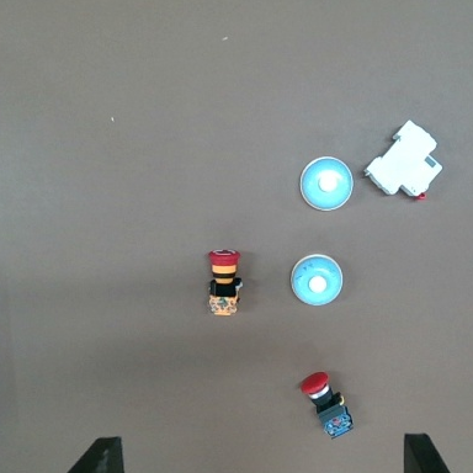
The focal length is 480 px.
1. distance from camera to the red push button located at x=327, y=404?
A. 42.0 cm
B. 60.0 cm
B
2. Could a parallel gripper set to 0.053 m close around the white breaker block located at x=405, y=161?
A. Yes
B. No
B
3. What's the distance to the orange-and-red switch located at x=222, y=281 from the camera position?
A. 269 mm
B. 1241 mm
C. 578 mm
C
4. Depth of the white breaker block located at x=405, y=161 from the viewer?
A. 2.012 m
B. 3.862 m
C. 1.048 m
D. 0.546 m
D
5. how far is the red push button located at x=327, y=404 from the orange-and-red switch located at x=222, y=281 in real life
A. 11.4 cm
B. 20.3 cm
B
